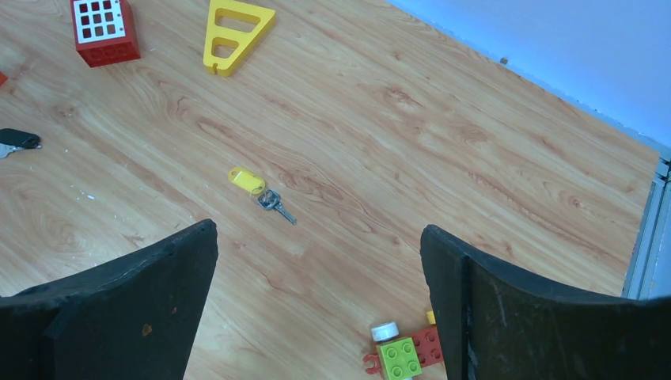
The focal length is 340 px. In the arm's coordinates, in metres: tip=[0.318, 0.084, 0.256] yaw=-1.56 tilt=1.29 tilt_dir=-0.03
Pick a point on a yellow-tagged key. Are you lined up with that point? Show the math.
Yellow-tagged key: at (243, 178)
Going straight down, the gripper lands at: (300, 291)
Error right in the picture ≈ -0.074 m
Error up in the picture ≈ 0.129 m
Picture right, in the arm's axes = (cos(yaw), sin(yaw)) = (cos(-1.56), sin(-1.56)) = (0.011, -1.000)
Picture up, in the arm's axes = (-sin(yaw), cos(yaw)) = (1.000, 0.011)
Move = error right · picture right + error up · picture up = -0.074 · (0.011, -1.000) + 0.129 · (1.000, 0.011) = (0.128, 0.075) m
New position = tip + move = (0.318, 0.084) + (0.128, 0.075) = (0.446, 0.159) m
Distance to move = √(0.128² + 0.075²) = 0.148 m
Lined up (within 0.02 m)? 0.148 ≥ 0.02, so no
